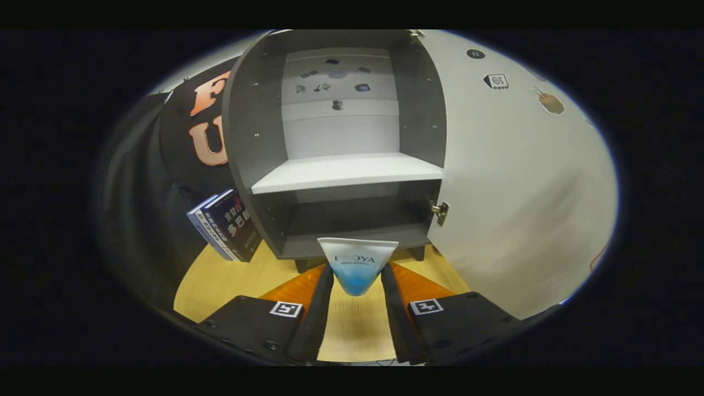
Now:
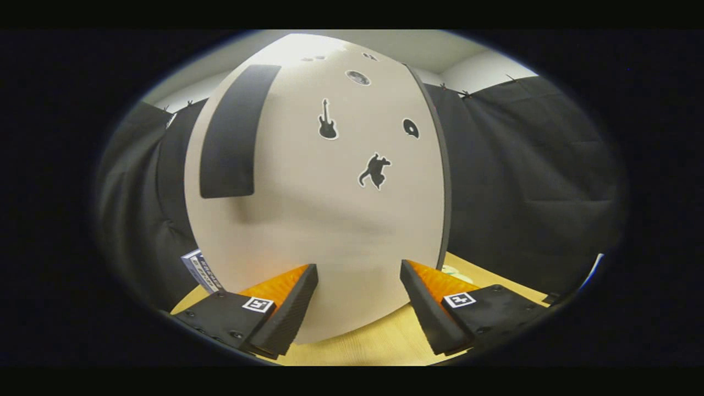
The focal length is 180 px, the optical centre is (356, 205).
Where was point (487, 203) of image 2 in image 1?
hidden
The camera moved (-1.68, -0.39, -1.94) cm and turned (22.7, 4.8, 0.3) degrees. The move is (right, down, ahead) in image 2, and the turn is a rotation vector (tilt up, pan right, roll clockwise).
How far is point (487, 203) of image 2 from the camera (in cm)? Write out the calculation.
In image 1: hidden, so can't triangulate
Depth by eye ≈ 94.3 cm
